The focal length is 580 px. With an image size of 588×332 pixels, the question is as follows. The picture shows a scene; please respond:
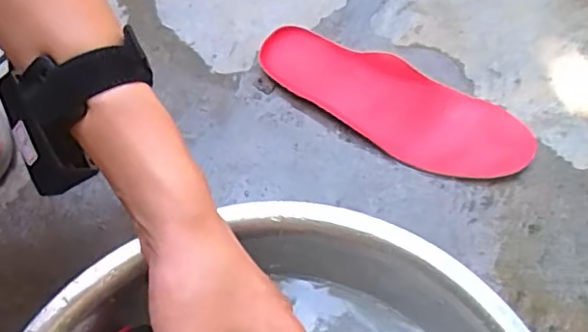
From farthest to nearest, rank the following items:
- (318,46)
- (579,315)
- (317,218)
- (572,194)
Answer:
(318,46) > (572,194) > (579,315) > (317,218)

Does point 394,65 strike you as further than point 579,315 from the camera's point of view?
Yes

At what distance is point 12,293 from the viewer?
18.07 inches

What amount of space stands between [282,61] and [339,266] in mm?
238

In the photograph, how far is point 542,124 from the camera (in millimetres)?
522

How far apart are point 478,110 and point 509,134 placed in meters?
0.03

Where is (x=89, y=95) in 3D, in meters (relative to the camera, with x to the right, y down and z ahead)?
(-0.099, -0.034, 0.279)

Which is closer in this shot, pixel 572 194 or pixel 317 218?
pixel 317 218

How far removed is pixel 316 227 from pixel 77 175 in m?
0.14

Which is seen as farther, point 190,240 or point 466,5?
point 466,5

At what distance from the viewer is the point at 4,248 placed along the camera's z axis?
19.01 inches

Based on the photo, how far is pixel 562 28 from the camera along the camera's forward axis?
1.849 ft

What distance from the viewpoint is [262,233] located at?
1.199 feet

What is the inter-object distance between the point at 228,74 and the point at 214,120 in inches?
2.01

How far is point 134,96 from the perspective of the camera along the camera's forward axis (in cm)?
28.5

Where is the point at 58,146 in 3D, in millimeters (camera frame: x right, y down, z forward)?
(-127, -11, 311)

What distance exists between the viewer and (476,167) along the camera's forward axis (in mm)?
494

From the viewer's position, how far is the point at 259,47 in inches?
22.00

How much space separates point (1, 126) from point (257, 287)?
1.142 ft

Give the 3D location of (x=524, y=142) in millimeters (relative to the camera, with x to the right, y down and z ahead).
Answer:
(197, -20, 492)

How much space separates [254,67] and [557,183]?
29.0cm

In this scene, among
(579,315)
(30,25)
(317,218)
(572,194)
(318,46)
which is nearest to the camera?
(30,25)

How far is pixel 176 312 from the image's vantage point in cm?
27.5
